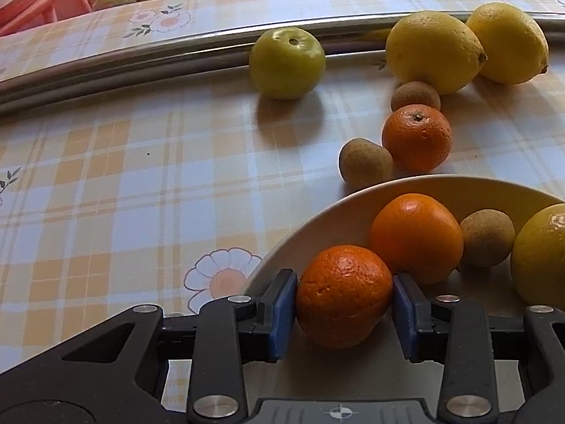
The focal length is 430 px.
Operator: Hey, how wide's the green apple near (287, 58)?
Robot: Around 4.6 cm, I'd say.
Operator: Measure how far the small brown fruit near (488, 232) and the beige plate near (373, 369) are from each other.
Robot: Roughly 7.5 cm in a straight line.
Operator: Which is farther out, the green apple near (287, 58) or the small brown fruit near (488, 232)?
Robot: It would be the green apple.
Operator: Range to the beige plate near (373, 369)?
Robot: 15.9 cm.
